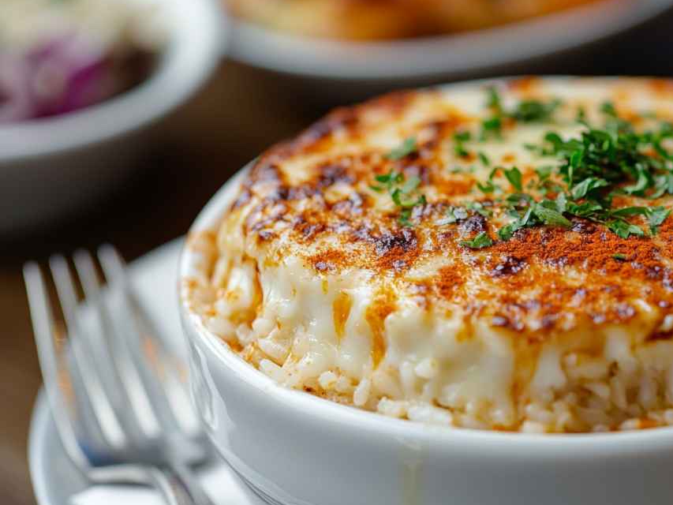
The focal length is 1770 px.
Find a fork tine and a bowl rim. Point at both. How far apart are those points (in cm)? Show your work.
Fork tine: at (52, 365), depth ~ 35.6 cm
Bowl rim: at (641, 439), depth ~ 26.8 cm
Gap across the image ~ 11.3 cm
Depth gap = 35.6 - 26.8 = 8.8 cm
Straight-line distance = sqrt(gap across the image**2 + depth gap**2) = sqrt(11.3**2 + 8.8**2) = 14.3 cm
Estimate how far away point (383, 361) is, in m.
0.283
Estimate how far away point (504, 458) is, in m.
0.268
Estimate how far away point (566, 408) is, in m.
0.275
